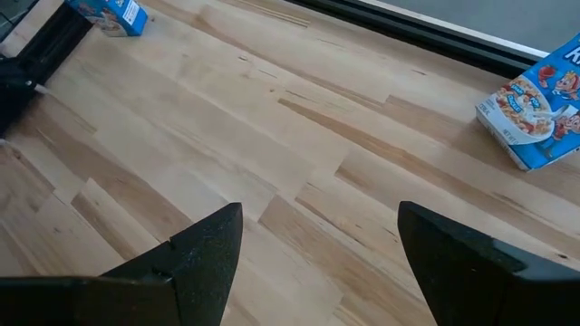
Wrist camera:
range to the blue cereal carton seen at (528, 113) from gripper tips ... 24.4 cm
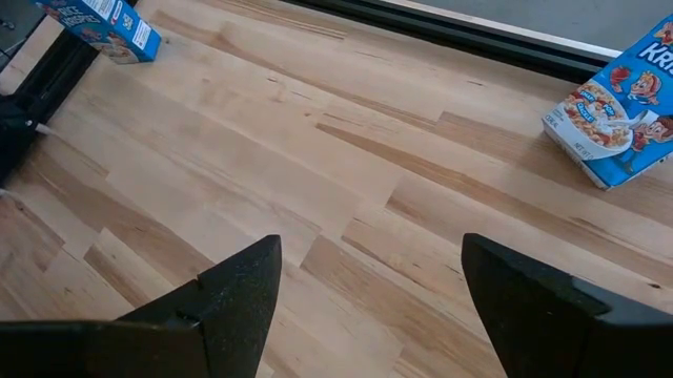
range to the blue cereal carton seen at (608, 124) from gripper tips ... 24.1 cm
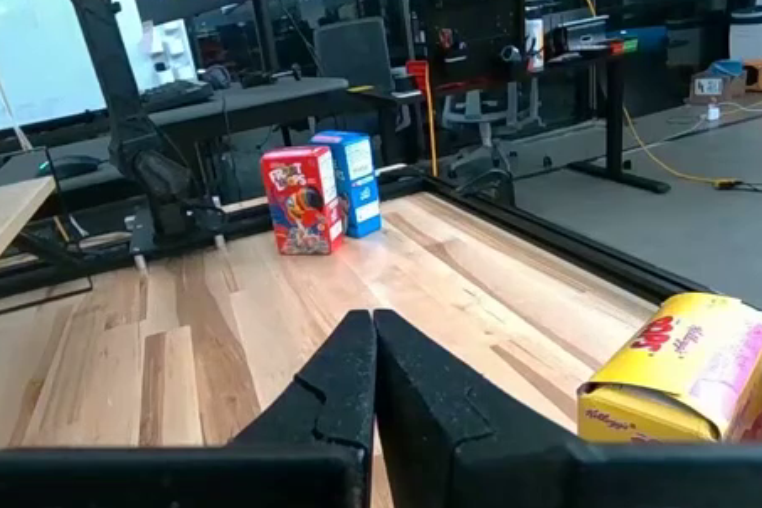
range to the yellow carton seen at (678, 389) from gripper tips ... 11.7 cm
